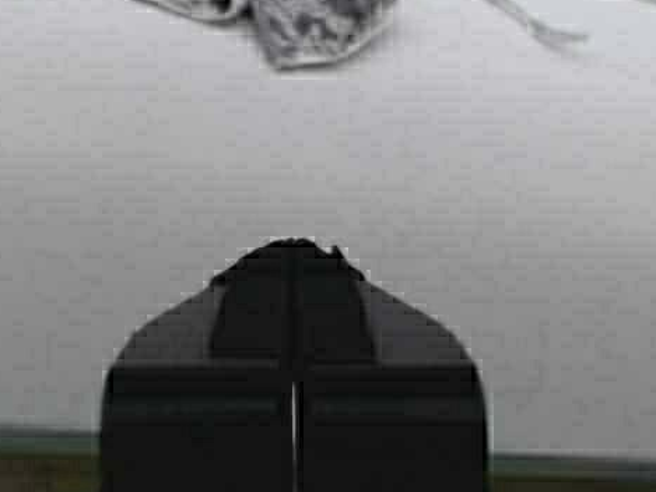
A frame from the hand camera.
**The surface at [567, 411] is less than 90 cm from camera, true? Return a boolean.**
true

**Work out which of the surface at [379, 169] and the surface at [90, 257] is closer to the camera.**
the surface at [90, 257]

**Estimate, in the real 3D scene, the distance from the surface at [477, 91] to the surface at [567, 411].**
30.8 cm

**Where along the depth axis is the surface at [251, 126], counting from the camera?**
69.5 cm

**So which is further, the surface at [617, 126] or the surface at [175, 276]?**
the surface at [617, 126]

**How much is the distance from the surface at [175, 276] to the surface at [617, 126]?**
45.1 cm

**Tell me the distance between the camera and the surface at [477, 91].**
80.7 cm

